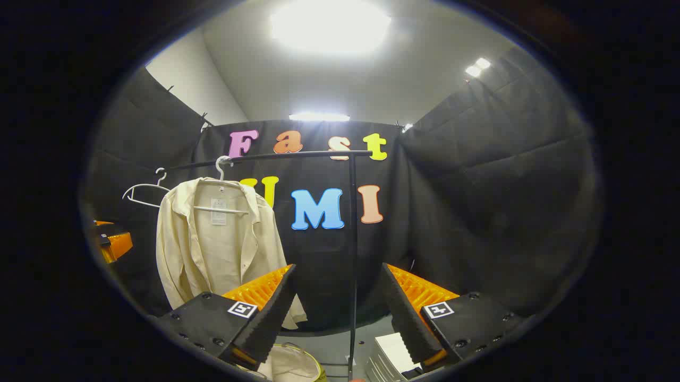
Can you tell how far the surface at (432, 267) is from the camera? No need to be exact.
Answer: 80cm.
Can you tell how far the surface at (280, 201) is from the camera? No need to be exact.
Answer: 106cm.
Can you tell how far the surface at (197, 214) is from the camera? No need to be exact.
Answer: 37cm.
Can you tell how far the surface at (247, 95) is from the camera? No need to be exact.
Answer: 197cm.
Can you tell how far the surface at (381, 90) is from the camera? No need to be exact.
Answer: 206cm.
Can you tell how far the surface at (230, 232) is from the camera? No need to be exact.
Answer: 45cm.
